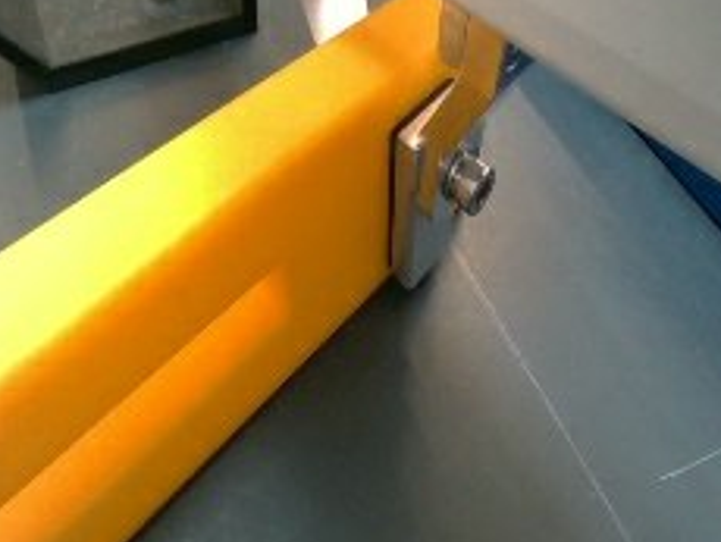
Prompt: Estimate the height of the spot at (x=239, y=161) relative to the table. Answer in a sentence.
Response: Relative to the table, the height of the spot at (x=239, y=161) is 1.9 inches.

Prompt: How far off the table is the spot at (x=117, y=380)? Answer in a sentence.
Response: Measured up from the table, the spot at (x=117, y=380) is at 1.4 inches.

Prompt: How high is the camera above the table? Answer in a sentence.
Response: The lens's height over the table is 4.6 inches.

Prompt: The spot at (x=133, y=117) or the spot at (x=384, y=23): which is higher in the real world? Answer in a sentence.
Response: Of the spot at (x=133, y=117) and the spot at (x=384, y=23), the spot at (x=384, y=23) is higher.

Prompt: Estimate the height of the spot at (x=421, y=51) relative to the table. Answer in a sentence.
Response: The spot at (x=421, y=51) is 1.9 inches above the table.

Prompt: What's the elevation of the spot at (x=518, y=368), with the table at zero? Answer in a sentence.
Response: The spot at (x=518, y=368) is 0.0 inches above the table.

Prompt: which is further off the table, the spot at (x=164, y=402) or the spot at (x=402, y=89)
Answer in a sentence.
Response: The one that's higher is the spot at (x=402, y=89).

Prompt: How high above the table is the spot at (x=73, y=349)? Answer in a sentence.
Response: Measured up from the table, the spot at (x=73, y=349) is at 1.8 inches.

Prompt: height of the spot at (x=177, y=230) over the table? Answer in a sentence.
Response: The spot at (x=177, y=230) is 1.9 inches above the table.

